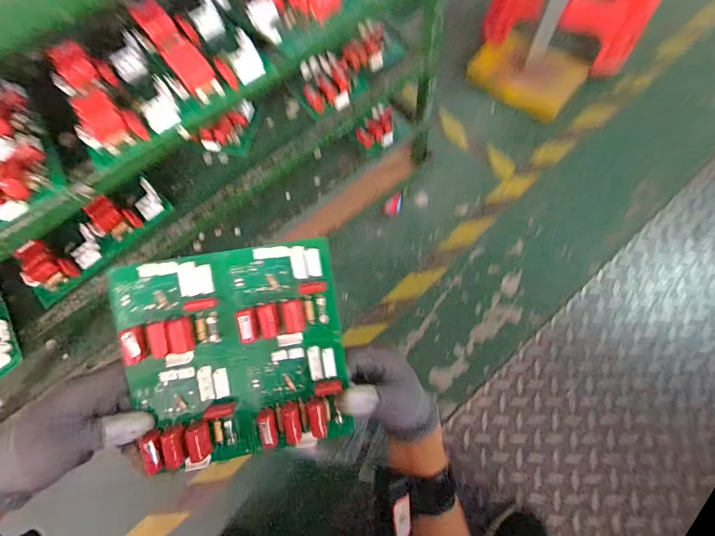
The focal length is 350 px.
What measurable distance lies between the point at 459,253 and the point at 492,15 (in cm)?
66.0

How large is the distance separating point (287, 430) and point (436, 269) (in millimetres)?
518

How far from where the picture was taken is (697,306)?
619 millimetres

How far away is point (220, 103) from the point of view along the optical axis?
31.8 cm

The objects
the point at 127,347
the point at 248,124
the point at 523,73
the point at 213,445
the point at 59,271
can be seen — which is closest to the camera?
the point at 127,347

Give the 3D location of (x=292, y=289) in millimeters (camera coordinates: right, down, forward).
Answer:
(-56, 19, 297)

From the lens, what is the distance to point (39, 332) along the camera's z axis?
38.2 cm

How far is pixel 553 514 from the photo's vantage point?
556 mm

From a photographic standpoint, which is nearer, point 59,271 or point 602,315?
point 59,271

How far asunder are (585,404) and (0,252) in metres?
0.802

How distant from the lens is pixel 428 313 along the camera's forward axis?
0.701 meters

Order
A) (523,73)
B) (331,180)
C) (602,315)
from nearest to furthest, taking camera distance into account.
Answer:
(331,180)
(602,315)
(523,73)

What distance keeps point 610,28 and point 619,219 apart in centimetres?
51.0

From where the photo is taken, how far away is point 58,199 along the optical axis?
0.951 ft

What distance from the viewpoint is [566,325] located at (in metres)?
0.653

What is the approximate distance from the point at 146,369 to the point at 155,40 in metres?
0.318

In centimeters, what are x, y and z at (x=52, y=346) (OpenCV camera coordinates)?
(-45.6, 11.8, 51.6)

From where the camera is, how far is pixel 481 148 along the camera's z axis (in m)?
0.853

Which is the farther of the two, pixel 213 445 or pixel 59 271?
pixel 59 271

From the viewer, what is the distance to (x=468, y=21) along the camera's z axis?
3.729 ft

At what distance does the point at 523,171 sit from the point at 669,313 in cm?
40.3

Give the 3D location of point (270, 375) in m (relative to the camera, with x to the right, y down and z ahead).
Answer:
(-0.075, 0.093, 0.299)

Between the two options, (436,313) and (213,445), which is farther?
(436,313)
